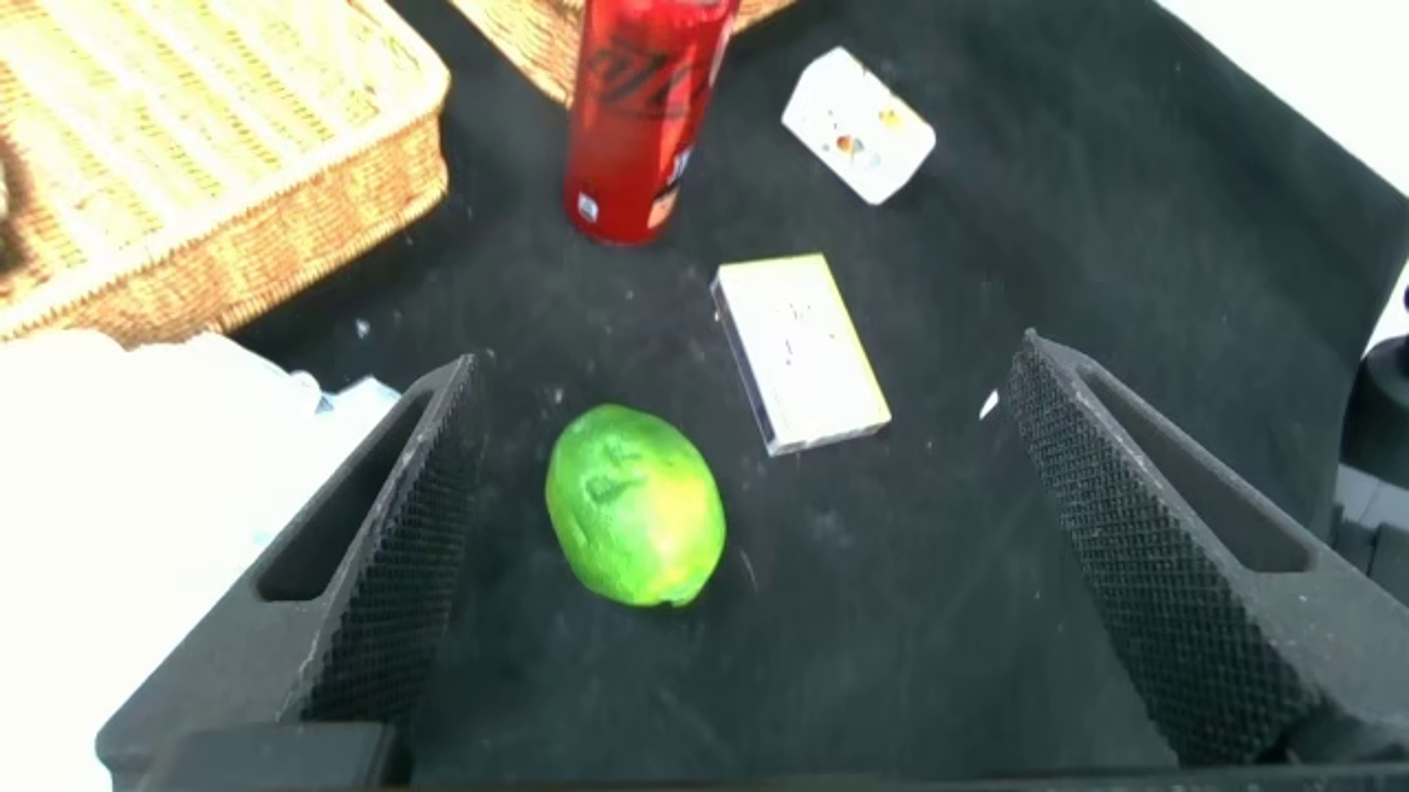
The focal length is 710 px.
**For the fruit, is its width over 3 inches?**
Nope.

